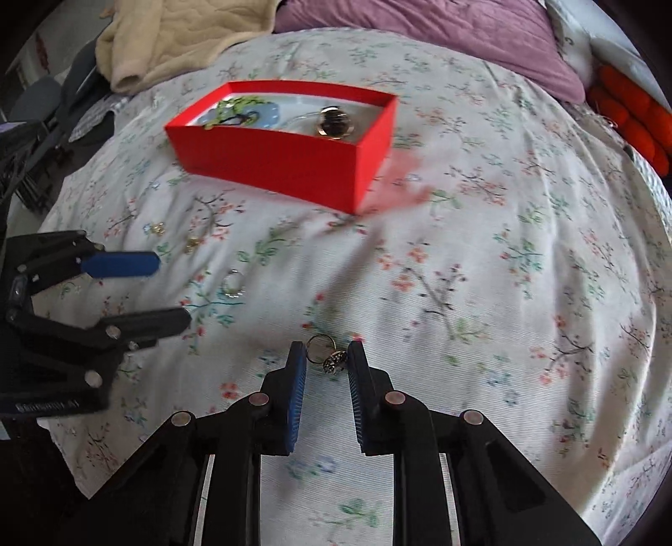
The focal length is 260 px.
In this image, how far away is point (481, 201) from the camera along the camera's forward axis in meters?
0.169

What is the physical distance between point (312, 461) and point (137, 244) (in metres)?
0.208

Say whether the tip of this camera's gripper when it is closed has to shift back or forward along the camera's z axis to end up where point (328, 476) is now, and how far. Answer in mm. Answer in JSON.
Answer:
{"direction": "back", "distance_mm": 30}

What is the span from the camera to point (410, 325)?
0.135m

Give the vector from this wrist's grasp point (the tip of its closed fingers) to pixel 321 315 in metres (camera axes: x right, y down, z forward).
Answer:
(-0.006, -0.019, 0.013)

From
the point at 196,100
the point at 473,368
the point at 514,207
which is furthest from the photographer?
the point at 196,100

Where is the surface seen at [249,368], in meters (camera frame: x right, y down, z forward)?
(-0.043, 0.046, 0.131)

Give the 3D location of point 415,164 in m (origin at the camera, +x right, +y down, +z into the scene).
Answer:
(0.072, -0.101, 0.193)

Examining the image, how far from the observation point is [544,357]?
11.6 centimetres

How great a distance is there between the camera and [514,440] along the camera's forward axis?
0.097m

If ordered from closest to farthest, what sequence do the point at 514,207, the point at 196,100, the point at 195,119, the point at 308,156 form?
the point at 308,156
the point at 514,207
the point at 195,119
the point at 196,100

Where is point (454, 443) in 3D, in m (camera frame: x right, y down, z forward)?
(0.037, 0.047, 0.059)

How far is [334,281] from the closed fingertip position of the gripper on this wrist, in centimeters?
4.3

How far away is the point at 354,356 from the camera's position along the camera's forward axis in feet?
0.337

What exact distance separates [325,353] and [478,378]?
0.086 meters

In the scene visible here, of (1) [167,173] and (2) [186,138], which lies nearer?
(2) [186,138]

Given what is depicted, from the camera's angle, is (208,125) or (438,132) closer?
(208,125)

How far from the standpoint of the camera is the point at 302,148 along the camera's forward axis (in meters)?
0.140

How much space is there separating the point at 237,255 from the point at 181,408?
104mm

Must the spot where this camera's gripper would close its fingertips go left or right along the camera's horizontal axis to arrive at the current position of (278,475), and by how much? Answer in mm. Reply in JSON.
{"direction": "left", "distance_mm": 26}

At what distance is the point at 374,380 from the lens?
85 mm

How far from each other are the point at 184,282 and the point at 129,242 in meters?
0.086

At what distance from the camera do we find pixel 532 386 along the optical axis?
0.109m

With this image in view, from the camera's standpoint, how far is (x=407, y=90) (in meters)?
0.252

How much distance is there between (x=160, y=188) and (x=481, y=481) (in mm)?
287

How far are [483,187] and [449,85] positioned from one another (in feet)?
0.700

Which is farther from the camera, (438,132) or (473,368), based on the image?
(438,132)
